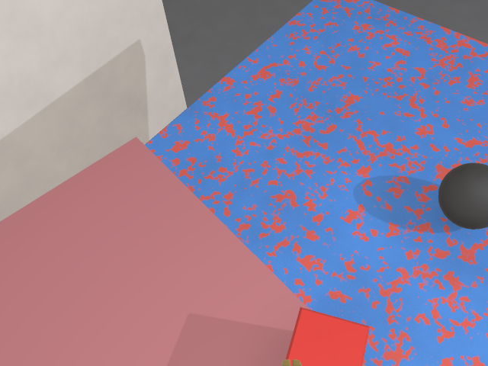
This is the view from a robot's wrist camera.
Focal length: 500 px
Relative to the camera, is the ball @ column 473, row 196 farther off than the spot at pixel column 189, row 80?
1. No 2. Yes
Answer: 1. No
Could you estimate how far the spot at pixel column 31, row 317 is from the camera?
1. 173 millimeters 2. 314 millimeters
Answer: 2. 314 millimeters
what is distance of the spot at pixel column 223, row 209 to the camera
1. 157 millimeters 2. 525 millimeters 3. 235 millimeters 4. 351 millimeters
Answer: 4. 351 millimeters
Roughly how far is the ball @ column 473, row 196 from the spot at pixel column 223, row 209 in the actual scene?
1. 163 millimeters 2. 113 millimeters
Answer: 1. 163 millimeters
